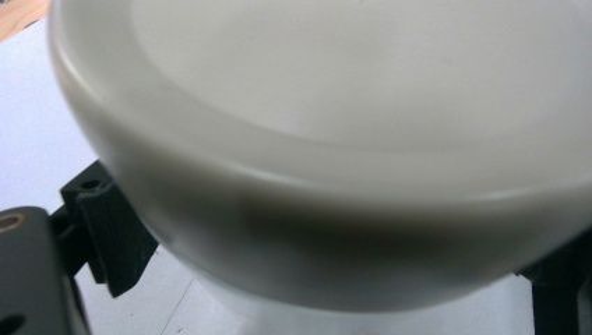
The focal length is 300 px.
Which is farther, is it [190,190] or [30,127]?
[30,127]

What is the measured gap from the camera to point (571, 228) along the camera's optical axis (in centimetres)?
6.1

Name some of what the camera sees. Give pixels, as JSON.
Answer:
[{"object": "lid", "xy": [335, 140]}]

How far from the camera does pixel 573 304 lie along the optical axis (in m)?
0.057

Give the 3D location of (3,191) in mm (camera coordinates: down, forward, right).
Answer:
(17, 213, -207)

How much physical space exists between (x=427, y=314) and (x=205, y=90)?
0.181 meters

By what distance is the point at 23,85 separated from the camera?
0.891 ft

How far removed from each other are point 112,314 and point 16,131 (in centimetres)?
18.0

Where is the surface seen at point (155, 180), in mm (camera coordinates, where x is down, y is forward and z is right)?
(3, 61, -29)

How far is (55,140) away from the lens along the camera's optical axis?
24.0cm

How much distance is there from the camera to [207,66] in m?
0.084

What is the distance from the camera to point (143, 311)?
0.572 ft

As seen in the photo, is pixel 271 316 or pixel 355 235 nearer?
pixel 355 235

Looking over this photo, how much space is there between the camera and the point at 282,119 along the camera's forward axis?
7.7 cm

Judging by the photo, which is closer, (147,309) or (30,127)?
(147,309)

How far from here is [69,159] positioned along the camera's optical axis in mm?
230

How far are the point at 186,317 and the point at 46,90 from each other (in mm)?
244

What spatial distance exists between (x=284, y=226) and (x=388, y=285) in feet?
0.083
